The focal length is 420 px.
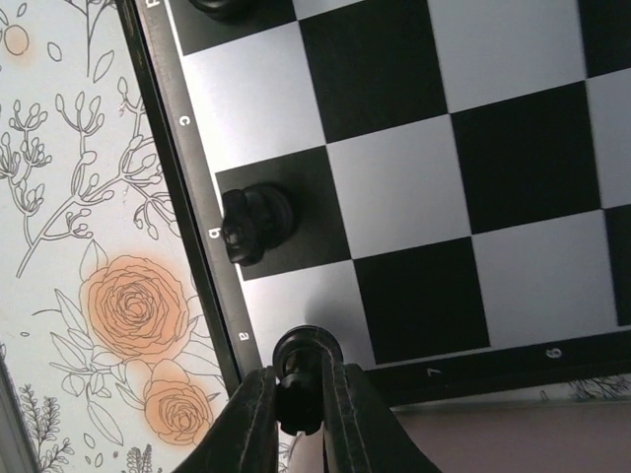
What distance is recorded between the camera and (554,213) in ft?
0.355

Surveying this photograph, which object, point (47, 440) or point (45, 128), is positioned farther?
point (47, 440)

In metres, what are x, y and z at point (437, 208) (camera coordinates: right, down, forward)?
(0.031, -0.007, 0.111)

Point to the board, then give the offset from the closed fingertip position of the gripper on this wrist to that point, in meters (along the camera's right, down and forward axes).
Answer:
(510, 177), offset (0.051, -0.049, 0.013)

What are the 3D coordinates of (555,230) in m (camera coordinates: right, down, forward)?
(0.061, -0.002, 0.109)

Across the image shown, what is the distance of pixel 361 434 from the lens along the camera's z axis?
2.50 inches

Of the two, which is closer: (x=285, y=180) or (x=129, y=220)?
(x=285, y=180)

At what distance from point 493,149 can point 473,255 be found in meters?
0.027

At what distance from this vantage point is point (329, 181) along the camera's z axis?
113 millimetres

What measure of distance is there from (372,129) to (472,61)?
0.028 metres

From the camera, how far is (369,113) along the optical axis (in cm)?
10.9

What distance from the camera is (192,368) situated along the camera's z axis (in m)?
0.146

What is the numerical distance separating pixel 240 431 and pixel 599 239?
98mm

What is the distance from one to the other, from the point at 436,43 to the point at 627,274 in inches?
2.96

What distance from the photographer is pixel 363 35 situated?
0.106 meters

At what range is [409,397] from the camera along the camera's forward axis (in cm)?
12.2

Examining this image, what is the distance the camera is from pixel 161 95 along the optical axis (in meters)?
0.114

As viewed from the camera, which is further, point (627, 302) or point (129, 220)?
point (129, 220)
